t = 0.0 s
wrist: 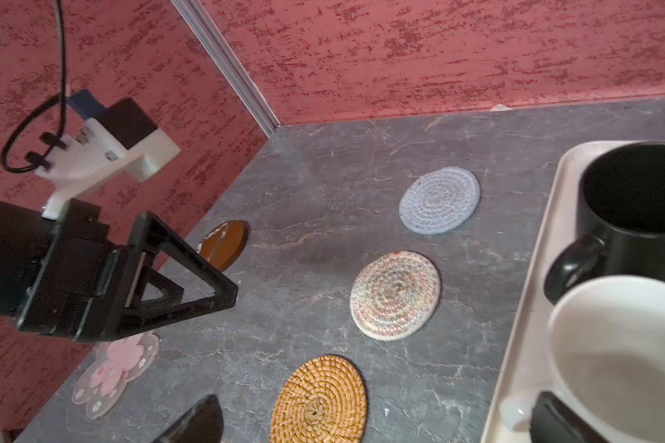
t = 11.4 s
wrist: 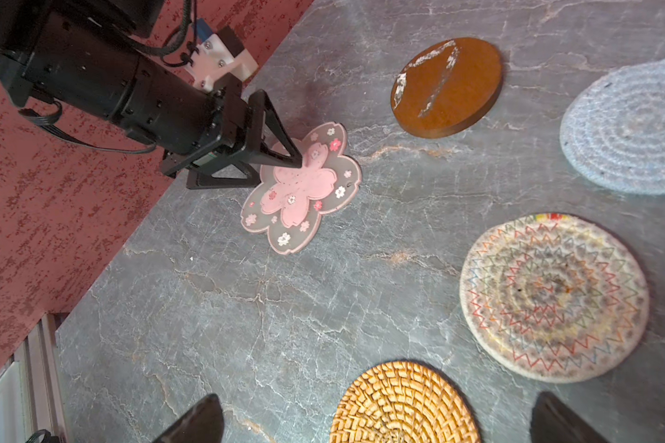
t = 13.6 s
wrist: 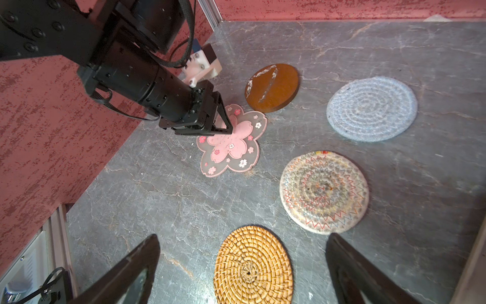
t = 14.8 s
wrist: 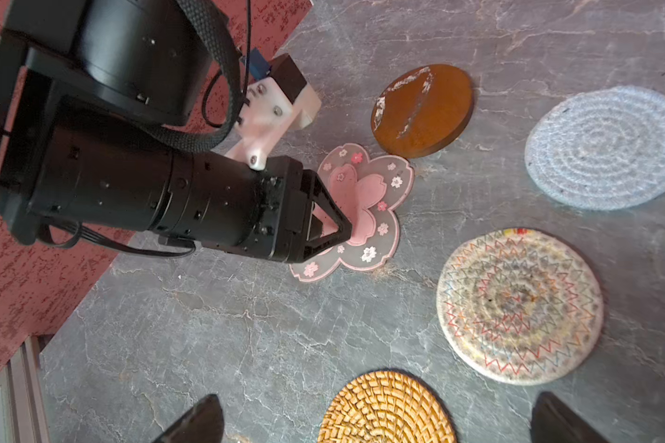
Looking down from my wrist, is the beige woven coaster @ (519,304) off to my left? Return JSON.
{"value": false}
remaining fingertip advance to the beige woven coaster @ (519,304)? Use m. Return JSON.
{"value_m": 0.114}
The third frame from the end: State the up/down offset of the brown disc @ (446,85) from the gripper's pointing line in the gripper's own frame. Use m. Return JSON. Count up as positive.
{"up_m": 0.070}
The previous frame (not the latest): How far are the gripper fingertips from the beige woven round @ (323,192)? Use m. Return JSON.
{"value_m": 0.172}
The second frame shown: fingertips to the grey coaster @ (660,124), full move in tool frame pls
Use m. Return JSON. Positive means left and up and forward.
{"left_m": -0.200, "up_m": 0.053, "forward_m": 0.160}
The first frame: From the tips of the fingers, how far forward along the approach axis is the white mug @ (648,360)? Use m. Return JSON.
{"value_m": 0.089}
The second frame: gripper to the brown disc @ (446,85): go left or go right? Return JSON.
{"value": "right"}
